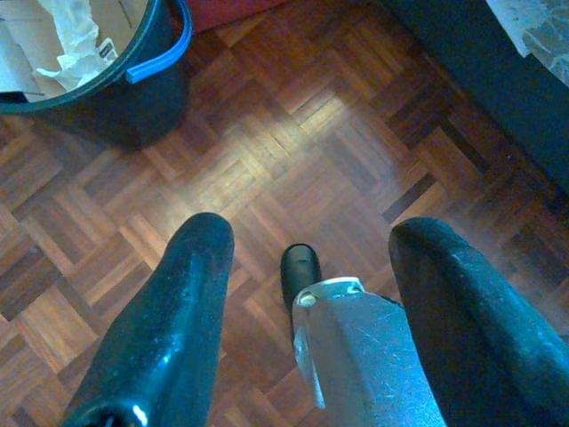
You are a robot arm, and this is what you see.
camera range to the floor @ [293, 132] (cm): 66.4
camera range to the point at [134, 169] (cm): 65.3
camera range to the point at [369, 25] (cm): 68.2
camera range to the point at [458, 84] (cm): 67.2
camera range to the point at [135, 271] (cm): 63.9
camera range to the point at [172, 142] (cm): 65.7
